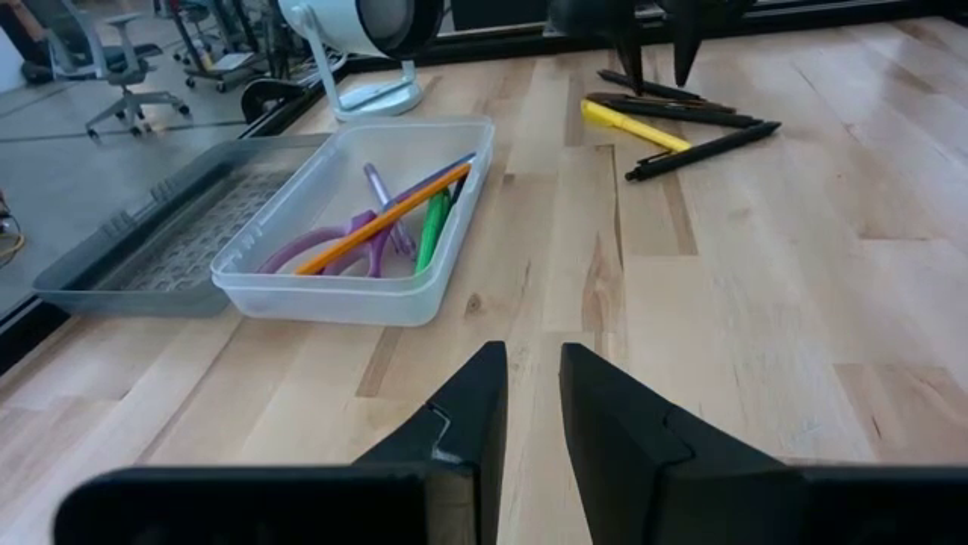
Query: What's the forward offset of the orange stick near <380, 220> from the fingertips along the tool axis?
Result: Estimated 210 millimeters.
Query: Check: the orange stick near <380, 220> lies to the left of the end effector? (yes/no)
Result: yes
